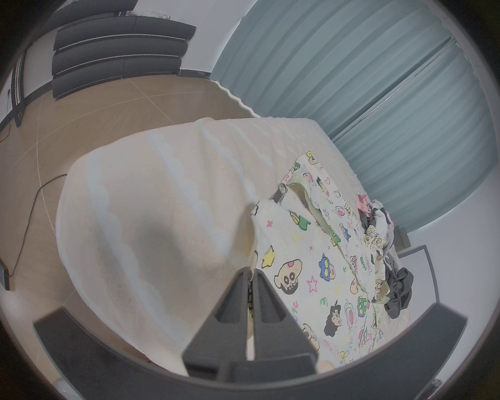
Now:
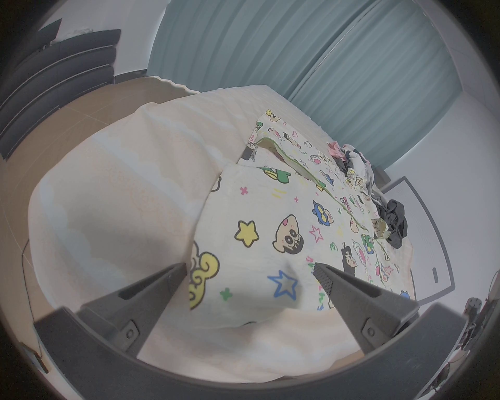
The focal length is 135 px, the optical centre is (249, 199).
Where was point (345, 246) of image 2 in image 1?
[336, 304]
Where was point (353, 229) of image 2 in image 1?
[352, 290]
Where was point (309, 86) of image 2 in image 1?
[355, 131]
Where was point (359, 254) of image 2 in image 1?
[348, 315]
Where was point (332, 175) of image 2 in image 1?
[350, 231]
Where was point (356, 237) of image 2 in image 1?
[352, 298]
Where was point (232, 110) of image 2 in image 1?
[276, 145]
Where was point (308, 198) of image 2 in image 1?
[319, 249]
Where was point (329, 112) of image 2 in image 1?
[368, 162]
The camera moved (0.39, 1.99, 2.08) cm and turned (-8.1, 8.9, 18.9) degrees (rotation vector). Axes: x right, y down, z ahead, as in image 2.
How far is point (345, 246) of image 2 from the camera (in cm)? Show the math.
Match in image 1: (336, 304)
Lens distortion: too large to triangulate
Depth by eye ≈ 18.6 cm
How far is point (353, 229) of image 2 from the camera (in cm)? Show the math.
Match in image 1: (352, 290)
Lens distortion: too large to triangulate
Depth by eye ≈ 23.4 cm
